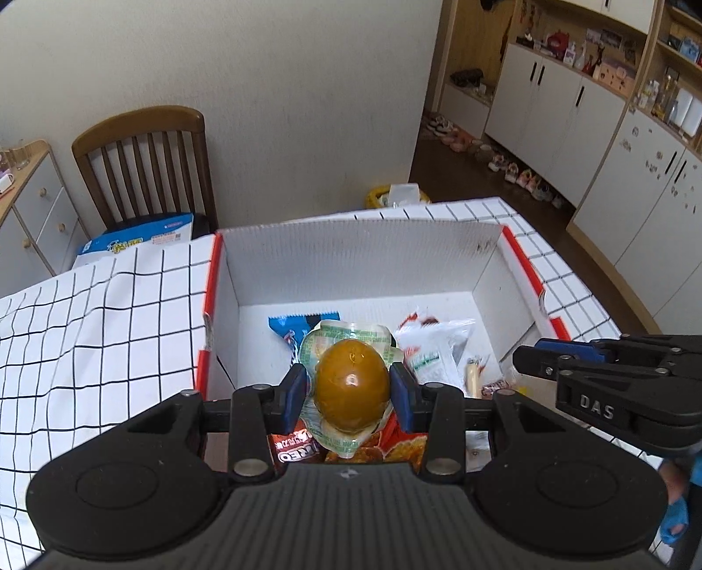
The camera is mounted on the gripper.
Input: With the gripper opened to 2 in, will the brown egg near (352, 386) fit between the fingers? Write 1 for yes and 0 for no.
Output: 1
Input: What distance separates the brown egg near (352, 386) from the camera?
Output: Roughly 12.2 cm
